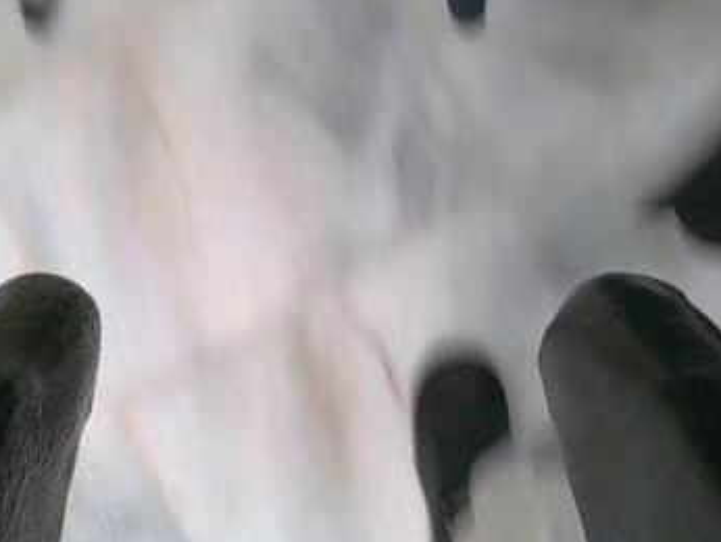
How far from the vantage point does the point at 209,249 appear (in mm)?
632

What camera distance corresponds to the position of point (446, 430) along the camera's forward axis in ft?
1.964

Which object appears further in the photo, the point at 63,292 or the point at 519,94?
the point at 519,94

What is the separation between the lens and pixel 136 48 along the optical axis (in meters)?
0.632

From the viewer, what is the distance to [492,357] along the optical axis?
622 millimetres

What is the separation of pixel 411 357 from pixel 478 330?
0.052m

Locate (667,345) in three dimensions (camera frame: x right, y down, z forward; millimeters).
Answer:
(30, 7, 86)

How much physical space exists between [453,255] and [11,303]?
54.4cm

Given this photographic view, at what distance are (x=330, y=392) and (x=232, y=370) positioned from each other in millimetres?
77

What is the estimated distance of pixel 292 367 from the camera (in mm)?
632

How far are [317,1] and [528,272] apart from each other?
25.3 cm

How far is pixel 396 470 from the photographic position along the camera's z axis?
62.6 centimetres

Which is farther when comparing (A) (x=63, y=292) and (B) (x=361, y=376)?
(B) (x=361, y=376)

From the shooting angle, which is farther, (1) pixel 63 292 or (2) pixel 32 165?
(2) pixel 32 165

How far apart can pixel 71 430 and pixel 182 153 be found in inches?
21.98

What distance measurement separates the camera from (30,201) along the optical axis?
638 mm

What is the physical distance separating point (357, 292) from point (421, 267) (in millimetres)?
51

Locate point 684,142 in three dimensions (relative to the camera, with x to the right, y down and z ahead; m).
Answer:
(0.229, -0.090, 0.629)

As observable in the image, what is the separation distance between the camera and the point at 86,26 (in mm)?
633

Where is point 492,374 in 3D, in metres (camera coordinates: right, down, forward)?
(0.095, 0.076, 0.620)

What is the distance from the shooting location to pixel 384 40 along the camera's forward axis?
0.629 m
